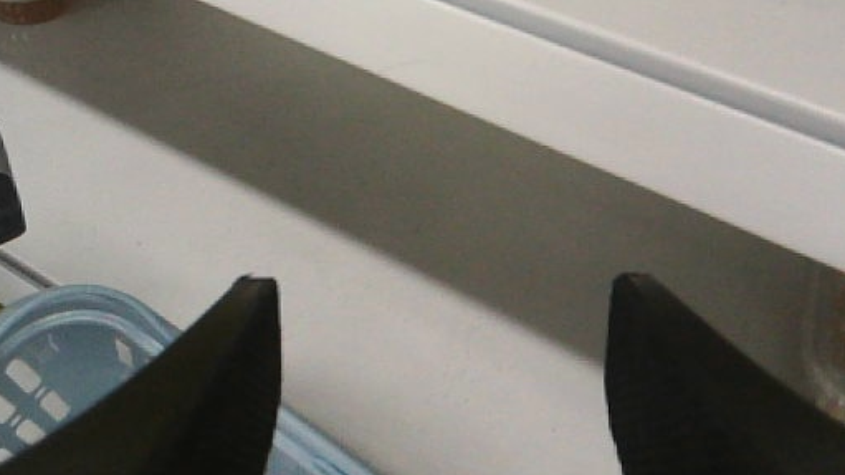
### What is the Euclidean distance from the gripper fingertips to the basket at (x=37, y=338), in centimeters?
26.1cm

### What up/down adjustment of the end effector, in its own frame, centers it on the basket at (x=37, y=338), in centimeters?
11.9cm down

